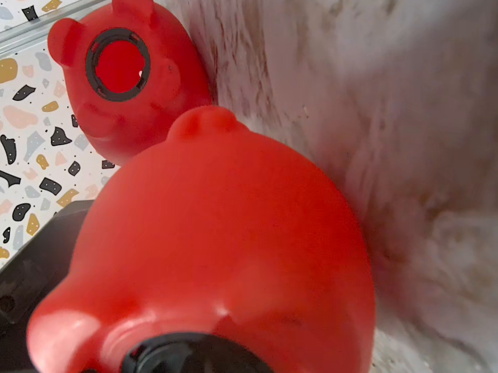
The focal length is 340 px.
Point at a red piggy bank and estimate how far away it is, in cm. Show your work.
Location: (221, 248)
Edge pixels: (47, 295), (373, 295)
Apparent size = 373 - 47 = 326 px
Physical size ≈ 8.7 cm
Distance from the camera = focal length * physical size / apparent size = 340 * 8.7 / 326 = 9.1 cm
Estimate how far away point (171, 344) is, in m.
0.084
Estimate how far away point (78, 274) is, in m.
0.086
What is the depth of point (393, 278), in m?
0.110
